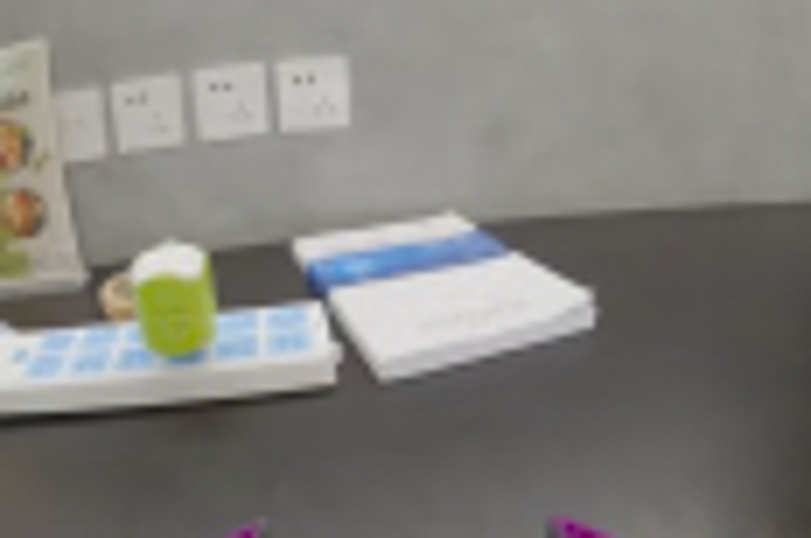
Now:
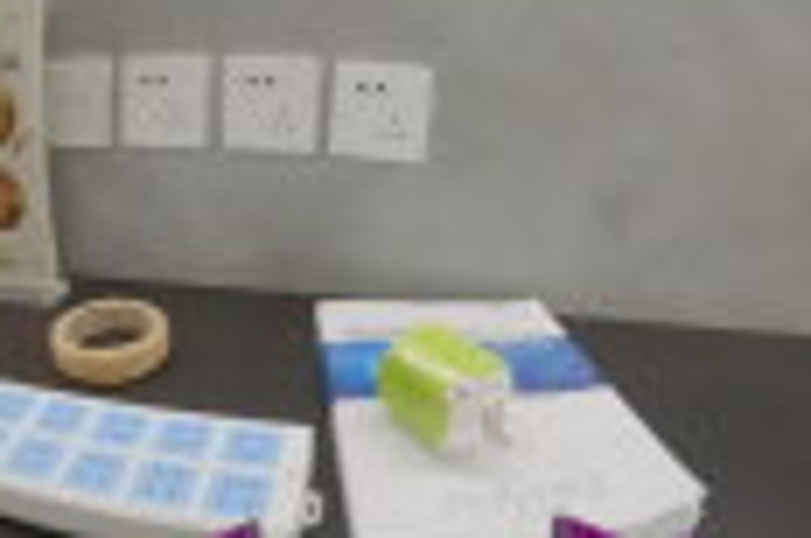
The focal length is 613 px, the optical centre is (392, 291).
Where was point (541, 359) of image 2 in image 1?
[465, 245]
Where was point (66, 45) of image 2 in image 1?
[63, 81]
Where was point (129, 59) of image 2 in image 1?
[115, 85]
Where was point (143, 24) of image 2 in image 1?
[121, 56]
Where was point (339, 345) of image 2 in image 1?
[318, 262]
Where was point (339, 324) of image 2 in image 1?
[312, 250]
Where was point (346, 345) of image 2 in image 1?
[323, 261]
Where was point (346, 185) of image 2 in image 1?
[296, 152]
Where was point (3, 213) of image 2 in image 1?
[28, 224]
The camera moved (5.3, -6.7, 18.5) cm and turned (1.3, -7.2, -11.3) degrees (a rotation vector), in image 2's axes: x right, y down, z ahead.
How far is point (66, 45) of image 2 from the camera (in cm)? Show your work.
In image 1: (63, 81)
Lens distortion: too large to triangulate
Depth ≈ 50.9 cm
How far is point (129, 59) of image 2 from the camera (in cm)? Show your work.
In image 1: (115, 85)
Lens distortion: too large to triangulate
Depth ≈ 51.6 cm
